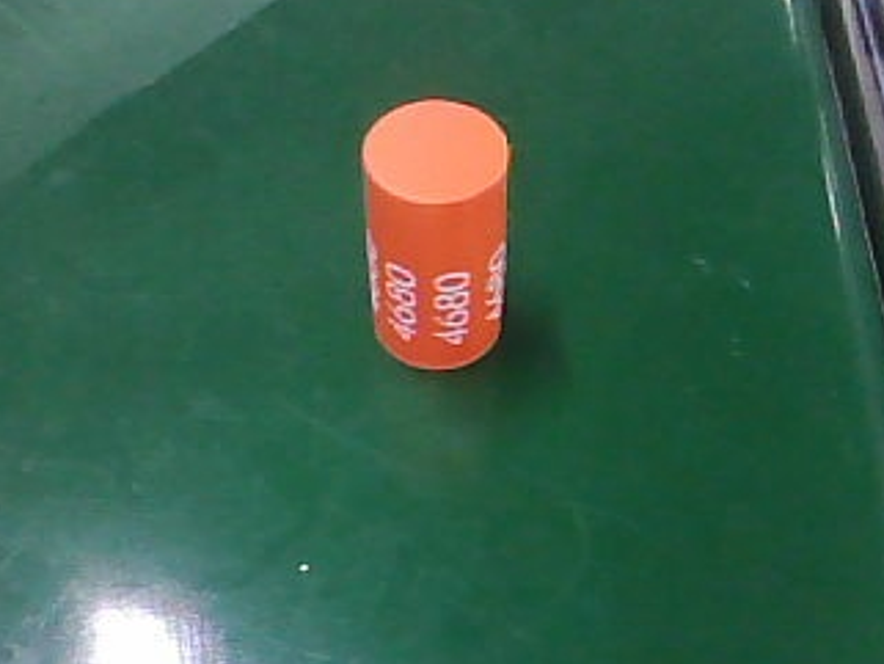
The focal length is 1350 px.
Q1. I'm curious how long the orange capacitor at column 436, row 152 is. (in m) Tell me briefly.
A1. Tip to tip, the orange capacitor at column 436, row 152 measures about 0.086 m.

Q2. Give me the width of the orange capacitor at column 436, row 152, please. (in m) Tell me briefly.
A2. The physical width of the orange capacitor at column 436, row 152 comes out to 0.043 m.

